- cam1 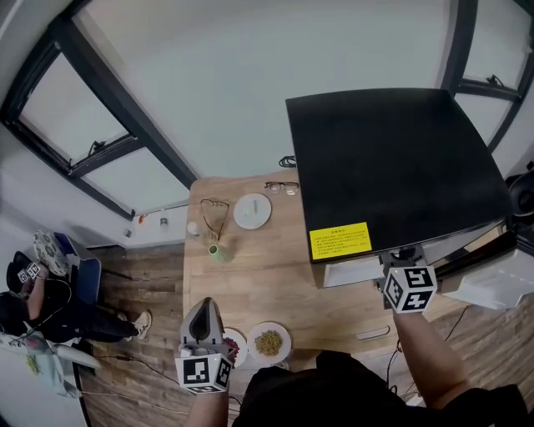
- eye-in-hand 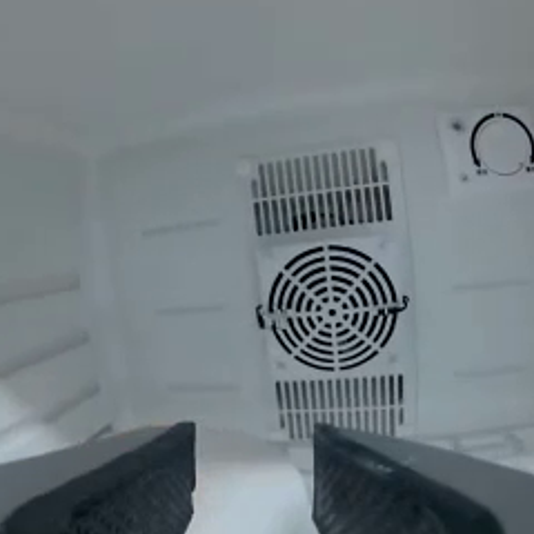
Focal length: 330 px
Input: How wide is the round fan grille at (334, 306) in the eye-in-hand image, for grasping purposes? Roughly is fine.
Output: About 8 cm, judging by the image.
